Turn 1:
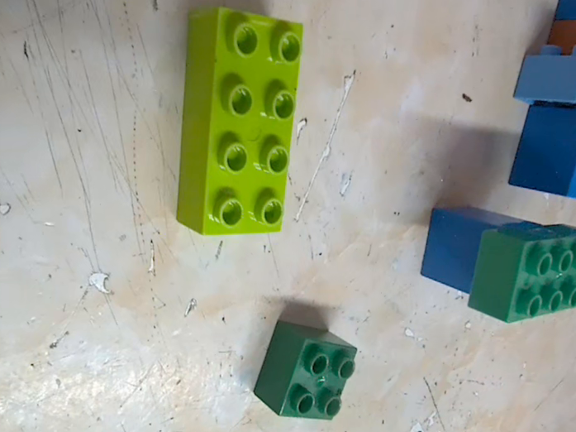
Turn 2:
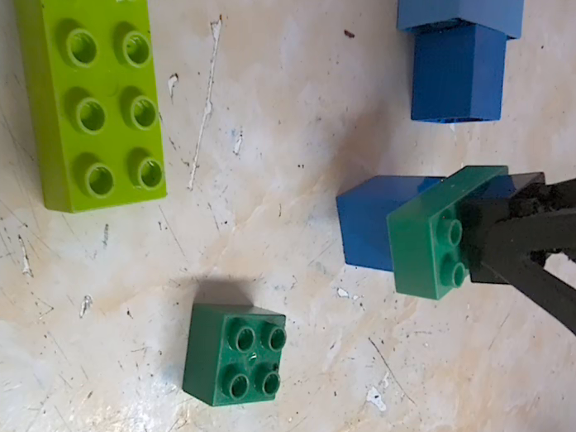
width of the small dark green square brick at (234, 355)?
roughly 3.6 cm

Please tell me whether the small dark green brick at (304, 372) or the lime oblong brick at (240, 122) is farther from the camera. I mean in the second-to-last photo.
The small dark green brick is the more distant one.

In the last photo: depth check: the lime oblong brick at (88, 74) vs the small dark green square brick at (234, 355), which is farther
The small dark green square brick, it's more distant.

